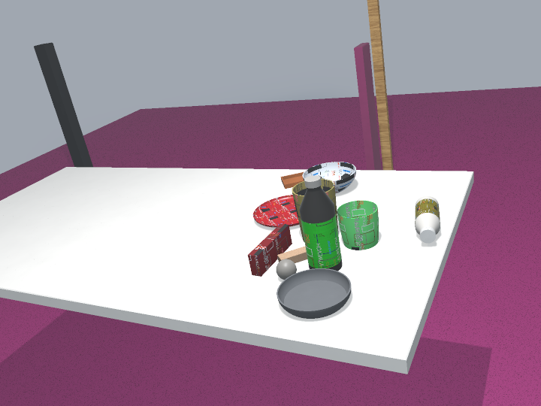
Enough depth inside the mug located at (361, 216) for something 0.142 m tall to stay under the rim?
no
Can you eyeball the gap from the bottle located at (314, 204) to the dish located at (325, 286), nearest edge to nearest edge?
0.013 m
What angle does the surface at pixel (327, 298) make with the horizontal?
0°
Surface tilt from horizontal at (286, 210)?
0°
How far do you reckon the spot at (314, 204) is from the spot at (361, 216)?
0.199 m
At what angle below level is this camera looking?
23°
